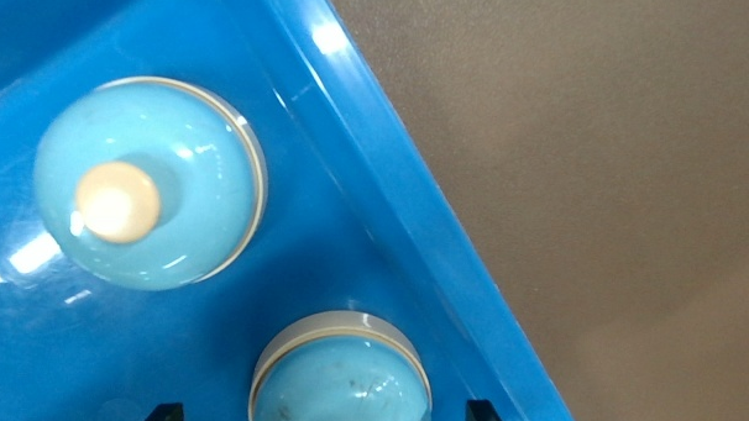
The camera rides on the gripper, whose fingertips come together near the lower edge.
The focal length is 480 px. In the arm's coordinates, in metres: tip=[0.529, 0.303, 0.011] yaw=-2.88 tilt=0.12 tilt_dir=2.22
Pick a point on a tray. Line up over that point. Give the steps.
Tray: pixel (69, 357)
Where the gripper would land: (324, 410)
Offset right in the picture ≈ -0.088 m
Offset up in the picture ≈ 0.017 m
Picture right, in the arm's axes = (cos(yaw), sin(yaw)) = (cos(-2.88), sin(-2.88)) = (-0.966, -0.259)
Picture up, in the arm's axes = (-sin(yaw), cos(yaw)) = (0.259, -0.966)
Move = offset right × picture right + offset up × picture up = -0.088 × (-0.966, -0.259) + 0.017 × (0.259, -0.966) = (0.089, 0.006) m
Goal = tip + move = (0.529, 0.303) + (0.089, 0.006) = (0.618, 0.309) m
Distance to move = √(0.089² + 0.006²) = 0.089 m
Lined up already (within 0.02 m)? 0.089 ≥ 0.02, so no
